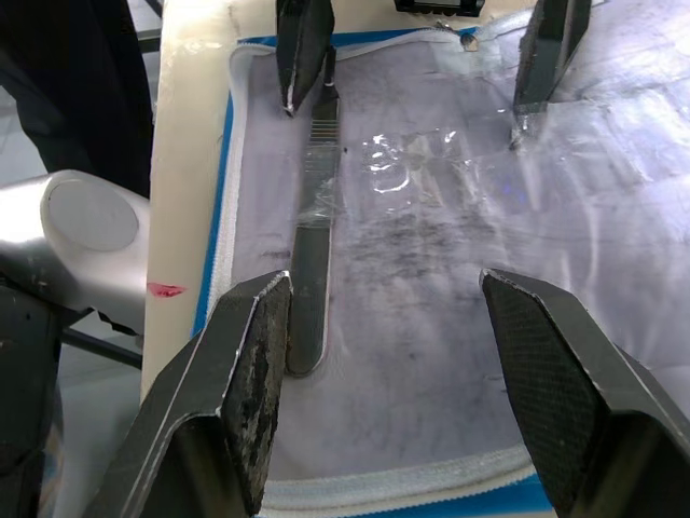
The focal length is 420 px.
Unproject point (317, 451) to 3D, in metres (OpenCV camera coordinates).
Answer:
(-0.006, 0.040, 0.086)

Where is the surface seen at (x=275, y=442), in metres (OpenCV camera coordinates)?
(-0.014, 0.038, 0.085)

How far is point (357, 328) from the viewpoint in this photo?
0.100 m

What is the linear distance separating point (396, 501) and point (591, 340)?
0.156 feet

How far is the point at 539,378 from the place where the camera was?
2.97 inches

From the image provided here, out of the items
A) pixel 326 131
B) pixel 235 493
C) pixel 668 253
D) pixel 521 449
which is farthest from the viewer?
pixel 326 131

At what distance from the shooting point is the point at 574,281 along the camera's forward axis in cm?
10.3

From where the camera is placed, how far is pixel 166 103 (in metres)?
0.148

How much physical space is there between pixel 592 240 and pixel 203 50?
153 millimetres

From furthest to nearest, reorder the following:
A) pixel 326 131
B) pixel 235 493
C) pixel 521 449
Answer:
pixel 326 131
pixel 521 449
pixel 235 493

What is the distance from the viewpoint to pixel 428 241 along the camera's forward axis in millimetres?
111

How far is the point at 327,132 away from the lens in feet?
0.436

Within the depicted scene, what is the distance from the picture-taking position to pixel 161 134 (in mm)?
140

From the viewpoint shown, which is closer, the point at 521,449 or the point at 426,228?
the point at 521,449

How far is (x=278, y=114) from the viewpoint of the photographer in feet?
0.446

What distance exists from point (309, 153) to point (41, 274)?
0.207 m

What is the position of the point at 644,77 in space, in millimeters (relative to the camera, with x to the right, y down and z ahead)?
(101, -60, 140)

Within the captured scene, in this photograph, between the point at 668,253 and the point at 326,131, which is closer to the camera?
the point at 668,253

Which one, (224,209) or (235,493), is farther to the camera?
(224,209)

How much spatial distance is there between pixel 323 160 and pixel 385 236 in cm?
3.3

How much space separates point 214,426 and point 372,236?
66 millimetres

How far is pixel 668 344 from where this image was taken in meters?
0.093

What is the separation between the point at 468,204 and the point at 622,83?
76 mm
